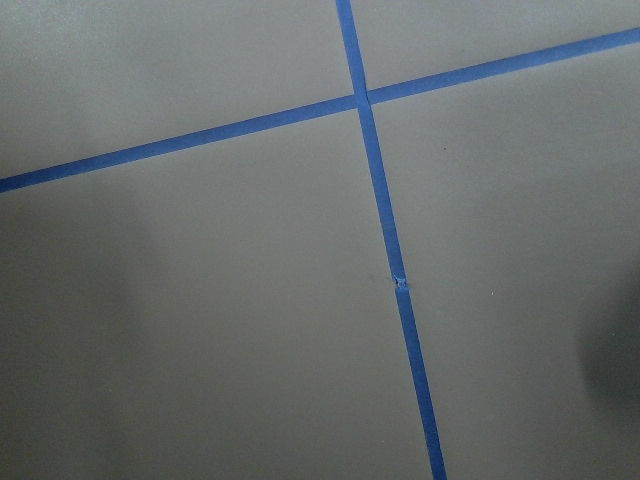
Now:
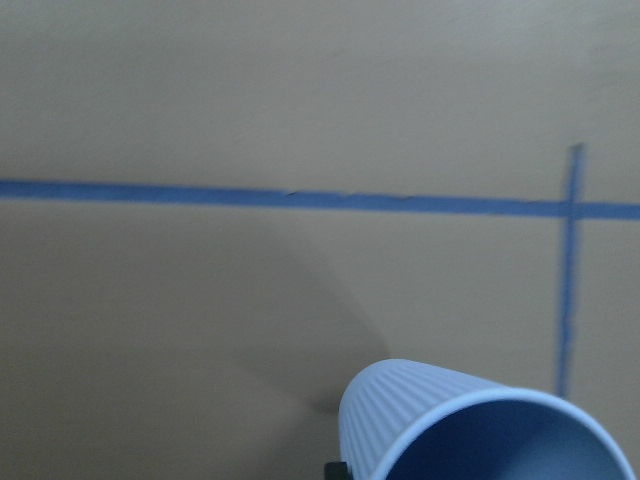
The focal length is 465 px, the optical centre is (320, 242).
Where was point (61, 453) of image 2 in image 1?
[572, 257]
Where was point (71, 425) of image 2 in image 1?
[575, 235]
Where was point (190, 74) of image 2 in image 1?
out of view
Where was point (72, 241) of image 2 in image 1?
[548, 96]
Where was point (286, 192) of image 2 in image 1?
out of view
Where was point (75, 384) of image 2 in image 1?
[572, 204]
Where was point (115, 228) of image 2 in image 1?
[578, 78]
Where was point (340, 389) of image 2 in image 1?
out of view
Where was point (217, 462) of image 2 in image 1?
out of view
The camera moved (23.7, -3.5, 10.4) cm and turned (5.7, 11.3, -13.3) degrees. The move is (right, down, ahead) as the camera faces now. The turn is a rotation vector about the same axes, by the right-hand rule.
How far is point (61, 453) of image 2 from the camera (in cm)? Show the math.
Same point in image 1: (572, 257)
Lens distortion: small
Without the rotation = (572, 257) rotated by (-5.7, -11.3, 13.3) degrees = (452, 344)
Shift in x = 452 − 61 = 391 px
Pixels from centre = 452 − 320 = 132 px
Depth = (focal length × move right − pixels from centre × move ahead) / shift = (465 × 23.7 − 132 × 10.4) / 391 = (11020.5 − 1372.8) / 391 = 9647.7 / 391 = 24.7 cm
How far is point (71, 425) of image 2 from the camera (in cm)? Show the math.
Same point in image 1: (575, 235)
Lens distortion: small
Without the rotation = (575, 235) rotated by (-5.7, -11.3, 13.3) degrees = (459, 324)
Shift in x = 459 − 71 = 388 px
Pixels from centre = 459 − 320 = 139 px
Depth = (focal length × move right − pixels from centre × move ahead) / shift = (465 × 23.7 − 139 × 10.4) / 388 = (11020.5 − 1445.6) / 388 = 9574.9 / 388 = 24.7 cm
